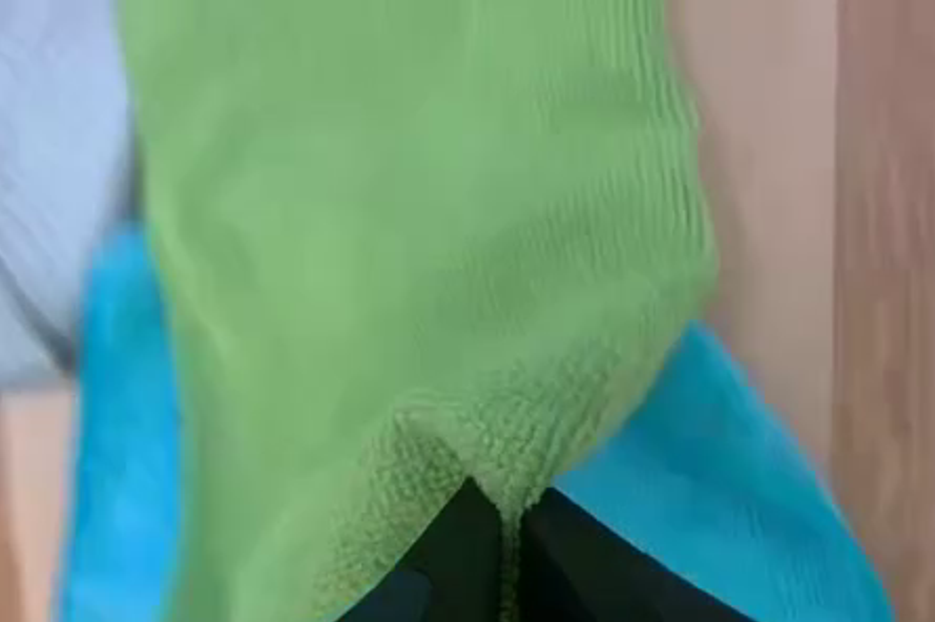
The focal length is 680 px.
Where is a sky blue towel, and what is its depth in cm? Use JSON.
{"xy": [702, 484], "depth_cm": 17.1}
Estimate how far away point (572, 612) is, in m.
0.069
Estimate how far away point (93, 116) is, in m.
0.215
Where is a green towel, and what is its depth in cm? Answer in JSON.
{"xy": [431, 238], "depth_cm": 17.9}
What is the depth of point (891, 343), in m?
0.162
